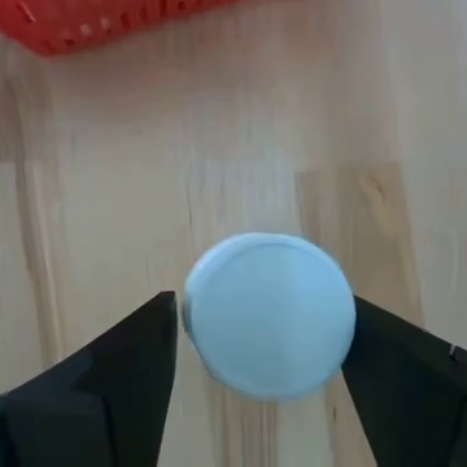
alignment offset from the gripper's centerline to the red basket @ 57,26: 6.7 centimeters to the left; 7.5 centimeters up
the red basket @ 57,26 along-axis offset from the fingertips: 6.6 centimeters
